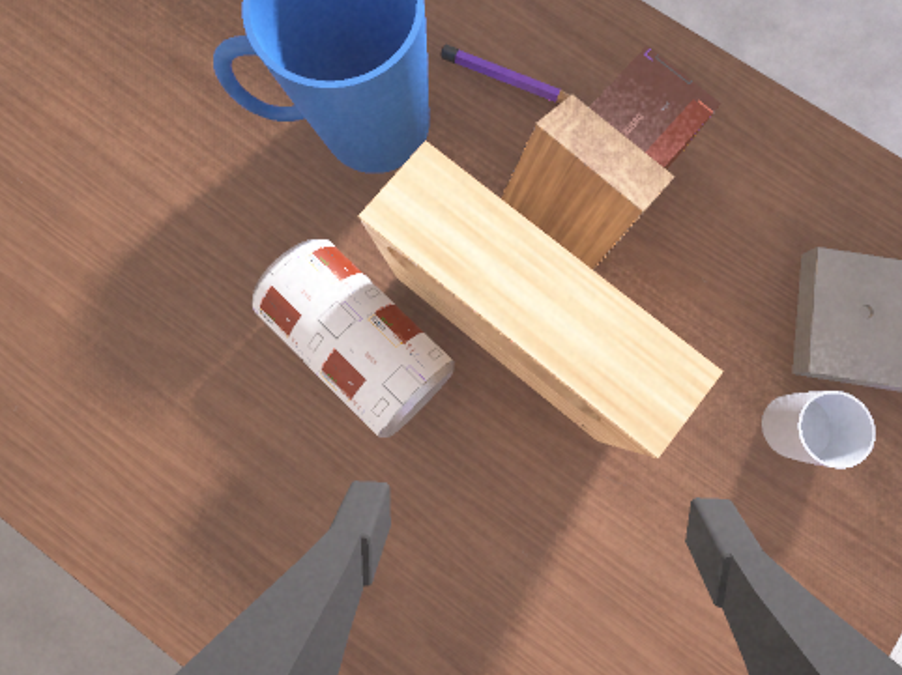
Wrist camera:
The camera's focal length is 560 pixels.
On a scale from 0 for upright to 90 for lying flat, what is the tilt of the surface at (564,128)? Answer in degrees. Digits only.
68
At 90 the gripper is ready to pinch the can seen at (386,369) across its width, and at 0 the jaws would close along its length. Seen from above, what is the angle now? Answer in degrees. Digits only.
42
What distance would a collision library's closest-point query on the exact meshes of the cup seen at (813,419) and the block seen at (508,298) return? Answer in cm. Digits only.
8.3
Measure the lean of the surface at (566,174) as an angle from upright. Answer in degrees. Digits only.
22
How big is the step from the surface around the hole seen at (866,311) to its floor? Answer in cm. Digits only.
0.3
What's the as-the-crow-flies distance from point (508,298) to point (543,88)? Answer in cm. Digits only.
21.9
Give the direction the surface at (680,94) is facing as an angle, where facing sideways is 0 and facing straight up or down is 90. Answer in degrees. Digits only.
90
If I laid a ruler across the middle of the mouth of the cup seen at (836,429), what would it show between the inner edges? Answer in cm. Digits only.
4.2
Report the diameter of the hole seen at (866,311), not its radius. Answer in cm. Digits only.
1.0
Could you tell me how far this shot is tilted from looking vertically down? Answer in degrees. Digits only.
8
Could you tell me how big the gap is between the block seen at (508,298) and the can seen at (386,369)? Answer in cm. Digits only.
1.5
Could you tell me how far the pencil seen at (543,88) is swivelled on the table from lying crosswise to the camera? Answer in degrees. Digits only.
24
